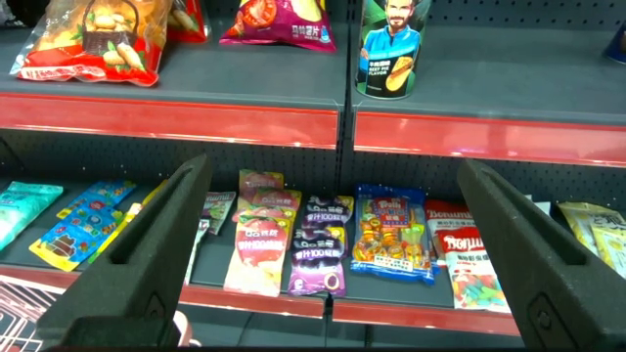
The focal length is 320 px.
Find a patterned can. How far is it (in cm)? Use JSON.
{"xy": [394, 18], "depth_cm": 29.7}
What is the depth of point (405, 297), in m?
0.60
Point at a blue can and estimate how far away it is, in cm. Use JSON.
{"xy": [611, 50], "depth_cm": 43.9}
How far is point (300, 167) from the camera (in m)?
0.77
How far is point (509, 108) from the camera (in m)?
0.33
